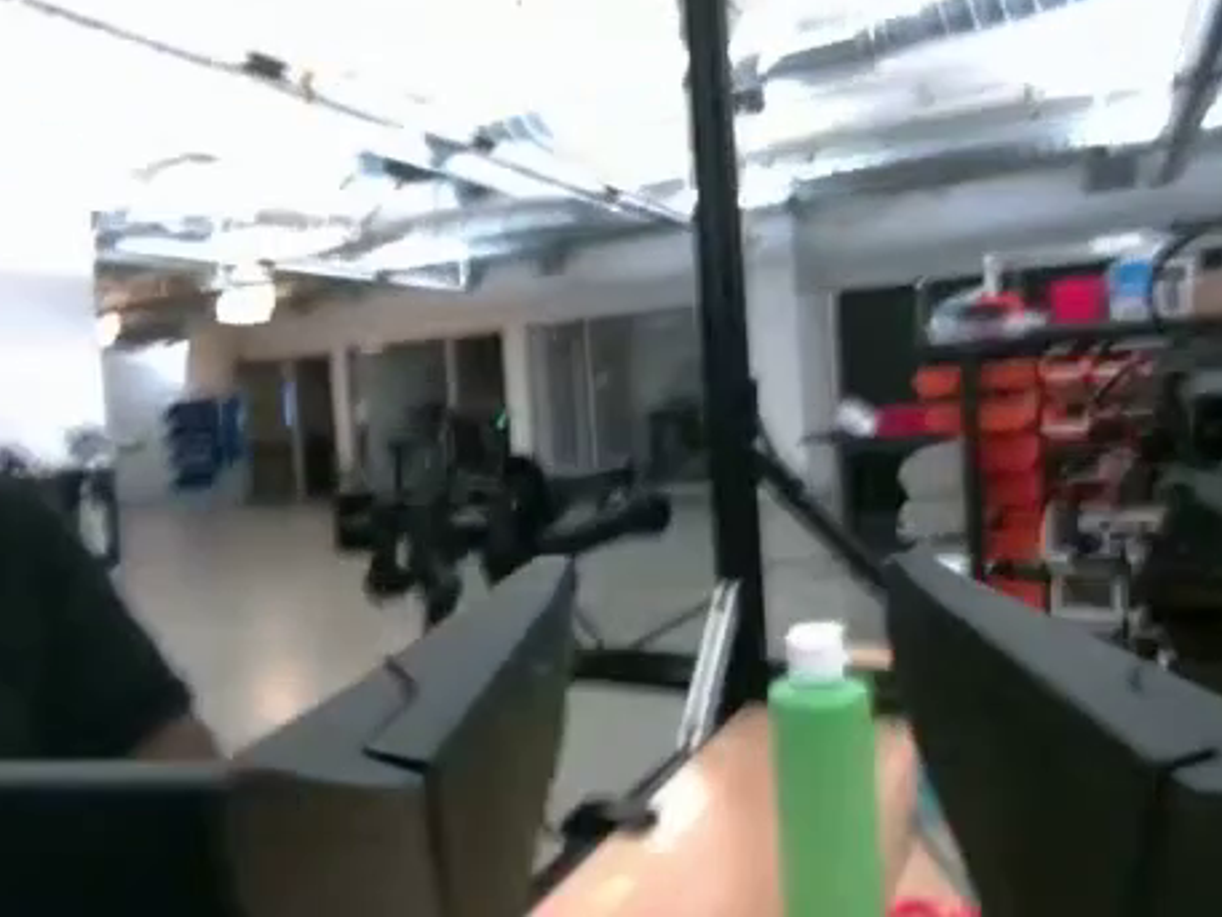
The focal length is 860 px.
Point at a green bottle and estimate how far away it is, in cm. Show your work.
Position in the image: (819, 699)
Edges: (776, 773), (872, 768)
Apparent size = √((872 − 776)² + (773 − 768)²) = 96 px
Actual size ≈ 4.6 cm
Depth = focal length × actual size ÷ apparent size = 860 × 4.6 ÷ 96 = 41.2 cm
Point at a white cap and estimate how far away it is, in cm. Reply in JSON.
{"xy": [814, 637], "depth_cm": 42.7}
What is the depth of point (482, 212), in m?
4.900
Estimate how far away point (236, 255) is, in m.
4.734
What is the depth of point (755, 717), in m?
0.759
